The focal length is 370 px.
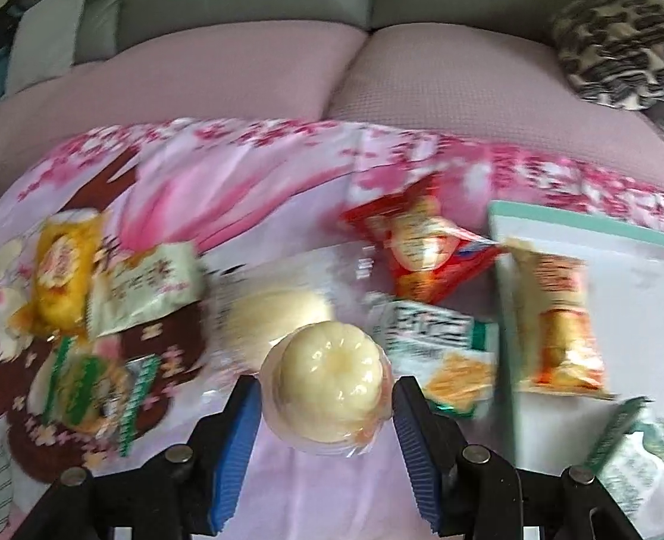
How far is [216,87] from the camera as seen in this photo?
0.48 m

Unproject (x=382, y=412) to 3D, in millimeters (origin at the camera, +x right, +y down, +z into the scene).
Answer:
(15, 40, 98)

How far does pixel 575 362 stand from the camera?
156mm

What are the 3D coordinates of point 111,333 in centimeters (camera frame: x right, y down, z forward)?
(-14.4, 4.0, 20.6)

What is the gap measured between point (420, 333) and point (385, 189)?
14.6 centimetres

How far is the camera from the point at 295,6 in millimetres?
735

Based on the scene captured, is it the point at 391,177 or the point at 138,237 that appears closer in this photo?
the point at 138,237

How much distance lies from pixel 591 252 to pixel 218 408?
0.29 meters

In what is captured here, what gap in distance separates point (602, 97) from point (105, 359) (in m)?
0.65

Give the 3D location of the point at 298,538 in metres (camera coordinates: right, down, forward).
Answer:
(-0.015, 0.127, 0.139)

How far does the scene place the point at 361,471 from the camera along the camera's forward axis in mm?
160

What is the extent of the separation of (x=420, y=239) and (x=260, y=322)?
9.6 cm

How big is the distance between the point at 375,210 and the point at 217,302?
0.11 meters

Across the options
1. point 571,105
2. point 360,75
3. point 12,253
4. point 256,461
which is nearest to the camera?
point 256,461

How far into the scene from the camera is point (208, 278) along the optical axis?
228 mm

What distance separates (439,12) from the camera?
2.226ft

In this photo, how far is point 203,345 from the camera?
0.21 metres

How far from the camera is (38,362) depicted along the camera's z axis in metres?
0.20

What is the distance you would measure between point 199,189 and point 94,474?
0.24 metres

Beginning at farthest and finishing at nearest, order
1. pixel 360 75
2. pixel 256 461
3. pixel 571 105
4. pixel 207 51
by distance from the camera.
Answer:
pixel 207 51 → pixel 360 75 → pixel 571 105 → pixel 256 461

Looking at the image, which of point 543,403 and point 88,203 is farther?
point 88,203

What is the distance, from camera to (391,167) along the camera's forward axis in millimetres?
307

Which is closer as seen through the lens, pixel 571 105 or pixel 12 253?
pixel 12 253
